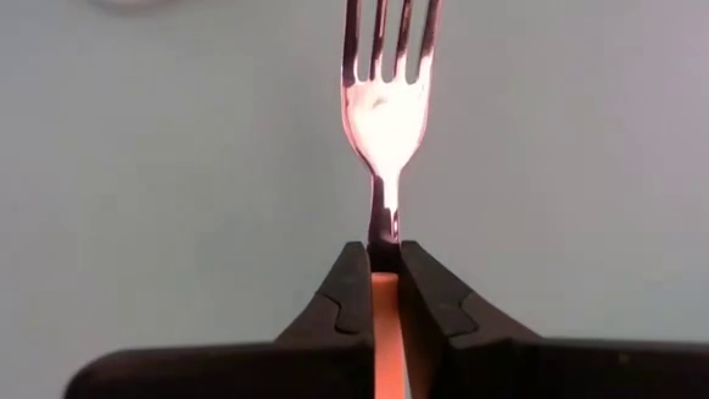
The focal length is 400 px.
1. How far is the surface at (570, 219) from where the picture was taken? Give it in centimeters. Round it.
19 centimeters
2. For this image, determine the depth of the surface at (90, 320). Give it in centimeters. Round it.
16 centimeters
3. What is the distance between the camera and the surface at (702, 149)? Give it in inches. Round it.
8 inches
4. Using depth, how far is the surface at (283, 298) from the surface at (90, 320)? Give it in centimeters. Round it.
8 centimeters
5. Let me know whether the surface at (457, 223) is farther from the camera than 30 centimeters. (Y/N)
N
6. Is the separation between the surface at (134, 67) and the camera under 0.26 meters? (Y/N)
Y
